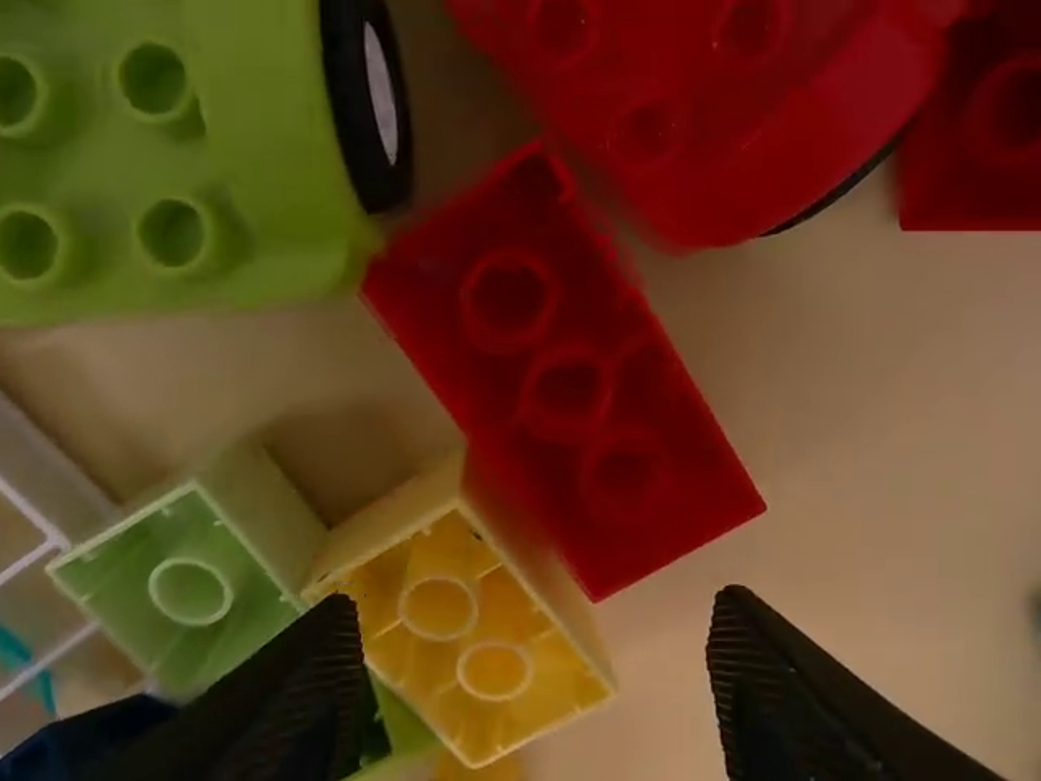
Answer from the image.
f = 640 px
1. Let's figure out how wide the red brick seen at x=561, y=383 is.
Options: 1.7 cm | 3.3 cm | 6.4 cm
3.3 cm
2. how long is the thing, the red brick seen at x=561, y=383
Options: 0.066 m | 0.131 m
0.066 m
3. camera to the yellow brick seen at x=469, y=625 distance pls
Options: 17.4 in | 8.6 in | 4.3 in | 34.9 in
4.3 in
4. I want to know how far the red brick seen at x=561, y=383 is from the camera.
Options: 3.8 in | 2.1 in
3.8 in
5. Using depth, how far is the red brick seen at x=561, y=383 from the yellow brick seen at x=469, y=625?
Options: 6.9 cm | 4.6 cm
4.6 cm
